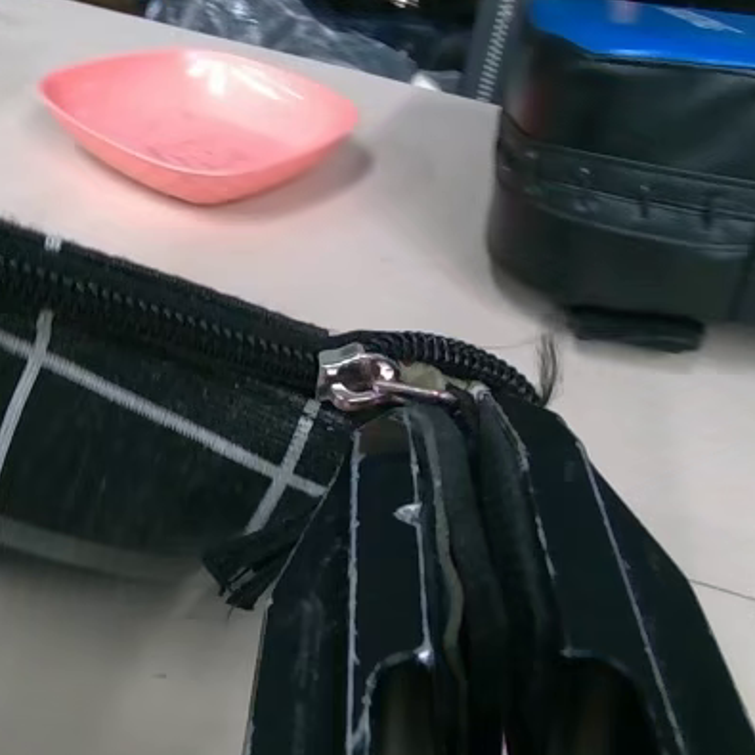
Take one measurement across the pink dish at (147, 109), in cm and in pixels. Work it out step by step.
Real size: about 14.3 cm
Edges: (45, 79), (320, 160)
Size in the image = sqrt((320 - 45)^2 + (160 - 79)^2) = 287 px
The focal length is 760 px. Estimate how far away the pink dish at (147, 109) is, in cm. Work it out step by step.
Depth = focal length * real size / size in the image = 760 * 14.3 / 287 = 37.9 cm
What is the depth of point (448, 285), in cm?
34.2
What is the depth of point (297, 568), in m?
0.067
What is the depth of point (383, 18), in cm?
88.8
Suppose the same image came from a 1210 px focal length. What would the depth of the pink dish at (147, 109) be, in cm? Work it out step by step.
Depth = focal length * real size / size in the image = 1210 * 14.3 / 287 = 60.3 cm
